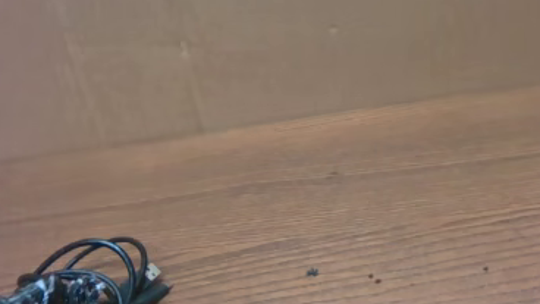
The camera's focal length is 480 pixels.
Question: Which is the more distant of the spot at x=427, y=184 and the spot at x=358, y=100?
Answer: The spot at x=358, y=100 is the more distant one.

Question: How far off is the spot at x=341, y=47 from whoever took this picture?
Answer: The depth is 598 millimeters.

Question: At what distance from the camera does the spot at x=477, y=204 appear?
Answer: It's 401 millimeters away.

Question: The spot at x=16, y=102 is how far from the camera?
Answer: It's 675 millimeters away.

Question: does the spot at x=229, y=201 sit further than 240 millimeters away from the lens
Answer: yes

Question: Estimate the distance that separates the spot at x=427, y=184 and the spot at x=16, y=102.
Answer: Roughly 552 millimeters in a straight line.

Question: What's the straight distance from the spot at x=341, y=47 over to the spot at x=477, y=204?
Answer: Approximately 281 millimeters.

